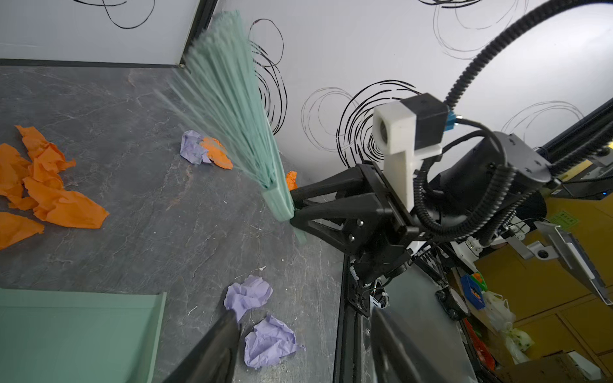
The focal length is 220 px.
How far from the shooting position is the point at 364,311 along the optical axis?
491 mm

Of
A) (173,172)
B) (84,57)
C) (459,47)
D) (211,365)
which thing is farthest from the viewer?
(459,47)

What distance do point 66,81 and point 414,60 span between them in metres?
0.779

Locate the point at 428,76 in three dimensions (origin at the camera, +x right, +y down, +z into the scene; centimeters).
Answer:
(34.1, -30.0, 61.4)

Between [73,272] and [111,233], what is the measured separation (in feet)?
0.189

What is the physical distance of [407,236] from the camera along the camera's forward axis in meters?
0.188

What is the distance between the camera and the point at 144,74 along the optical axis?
0.553 meters

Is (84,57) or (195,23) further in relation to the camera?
(195,23)

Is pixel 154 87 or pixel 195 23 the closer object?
pixel 154 87

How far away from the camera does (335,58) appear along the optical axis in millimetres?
647

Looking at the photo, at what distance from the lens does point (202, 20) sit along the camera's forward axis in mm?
664

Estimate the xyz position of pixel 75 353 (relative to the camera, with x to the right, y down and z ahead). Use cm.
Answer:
(-22.5, 14.8, 21.1)

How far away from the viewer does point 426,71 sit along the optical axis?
610mm

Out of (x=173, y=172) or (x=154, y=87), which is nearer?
(x=173, y=172)

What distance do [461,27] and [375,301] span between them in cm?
68.4

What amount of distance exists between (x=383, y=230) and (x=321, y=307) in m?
0.296

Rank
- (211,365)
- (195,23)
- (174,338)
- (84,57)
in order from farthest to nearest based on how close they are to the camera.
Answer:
1. (195,23)
2. (84,57)
3. (174,338)
4. (211,365)

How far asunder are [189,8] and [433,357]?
3.630ft

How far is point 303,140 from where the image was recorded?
0.775 metres

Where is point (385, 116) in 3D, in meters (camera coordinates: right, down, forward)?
(0.059, -0.052, 0.163)

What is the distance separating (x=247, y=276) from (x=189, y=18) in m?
0.715

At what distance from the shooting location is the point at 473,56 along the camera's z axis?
57.4 centimetres

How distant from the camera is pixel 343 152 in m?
0.760
